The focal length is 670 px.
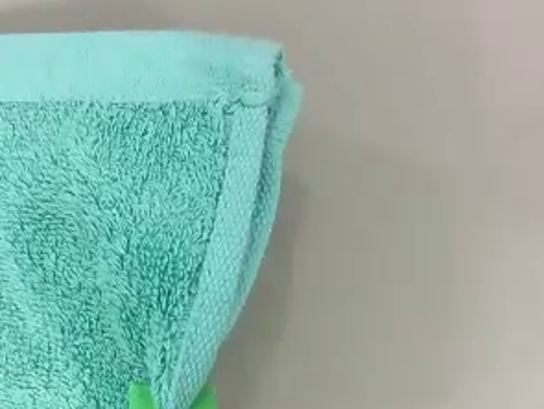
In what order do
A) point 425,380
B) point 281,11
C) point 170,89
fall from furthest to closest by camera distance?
1. point 425,380
2. point 281,11
3. point 170,89

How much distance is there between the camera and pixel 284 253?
0.214 metres

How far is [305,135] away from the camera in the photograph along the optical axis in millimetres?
207

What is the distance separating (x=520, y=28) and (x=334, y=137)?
0.076 m

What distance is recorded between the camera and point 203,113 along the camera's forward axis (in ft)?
0.501

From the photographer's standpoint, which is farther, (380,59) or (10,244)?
(380,59)

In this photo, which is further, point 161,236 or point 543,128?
point 543,128

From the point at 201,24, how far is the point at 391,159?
73 millimetres

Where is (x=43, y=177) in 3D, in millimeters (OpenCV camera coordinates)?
(-57, -7, 160)

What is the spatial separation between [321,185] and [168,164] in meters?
0.069

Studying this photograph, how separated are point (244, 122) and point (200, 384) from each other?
0.058m

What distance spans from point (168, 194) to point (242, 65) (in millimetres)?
35

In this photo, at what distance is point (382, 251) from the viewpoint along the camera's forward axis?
219 mm

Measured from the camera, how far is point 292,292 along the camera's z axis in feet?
0.712

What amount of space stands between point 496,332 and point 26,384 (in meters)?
0.161

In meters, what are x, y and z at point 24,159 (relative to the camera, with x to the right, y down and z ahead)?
(-0.062, -0.012, 0.161)

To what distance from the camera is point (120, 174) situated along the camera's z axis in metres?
0.157

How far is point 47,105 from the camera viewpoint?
160mm

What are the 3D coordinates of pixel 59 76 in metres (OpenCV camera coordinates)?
(-0.052, -0.033, 0.160)

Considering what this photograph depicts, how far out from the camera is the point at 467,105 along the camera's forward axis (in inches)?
8.40

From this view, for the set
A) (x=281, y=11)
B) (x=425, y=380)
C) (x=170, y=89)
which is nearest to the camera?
(x=170, y=89)

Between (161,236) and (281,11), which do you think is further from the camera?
(281,11)

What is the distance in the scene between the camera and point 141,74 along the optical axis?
0.510 ft
